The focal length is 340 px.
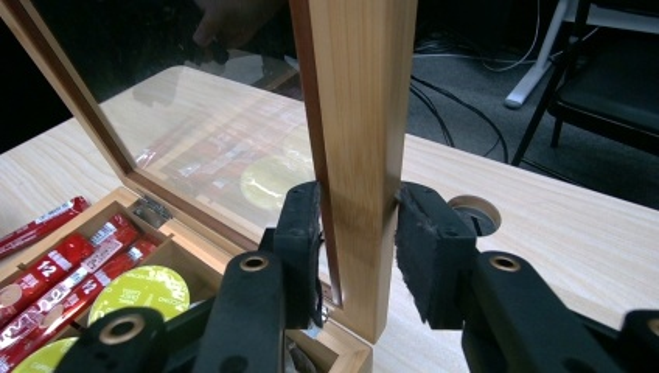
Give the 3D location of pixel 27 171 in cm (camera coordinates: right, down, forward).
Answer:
(-37.3, -1.8, 41.4)

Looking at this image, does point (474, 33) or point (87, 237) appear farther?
point (474, 33)

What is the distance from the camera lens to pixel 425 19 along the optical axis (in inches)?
75.32

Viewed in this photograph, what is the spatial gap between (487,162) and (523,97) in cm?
136.2

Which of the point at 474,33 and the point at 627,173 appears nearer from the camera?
the point at 627,173

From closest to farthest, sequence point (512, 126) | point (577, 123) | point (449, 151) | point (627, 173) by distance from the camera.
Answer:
point (449, 151), point (577, 123), point (627, 173), point (512, 126)

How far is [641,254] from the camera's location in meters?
0.273

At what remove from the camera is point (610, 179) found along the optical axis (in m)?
1.155

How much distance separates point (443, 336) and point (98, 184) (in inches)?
15.43

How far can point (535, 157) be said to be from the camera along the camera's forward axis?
1.254 metres

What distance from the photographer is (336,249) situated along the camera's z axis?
123 mm

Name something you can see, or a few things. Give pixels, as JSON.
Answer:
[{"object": "upright lid", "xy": [361, 123]}]

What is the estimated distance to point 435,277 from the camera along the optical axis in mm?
74

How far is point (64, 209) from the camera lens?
346mm

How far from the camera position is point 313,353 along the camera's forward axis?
0.628 feet

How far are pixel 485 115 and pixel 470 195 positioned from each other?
1282 millimetres

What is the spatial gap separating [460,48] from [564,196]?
1.815 metres

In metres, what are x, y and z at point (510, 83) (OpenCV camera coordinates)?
(0.876, -0.497, 1.620)
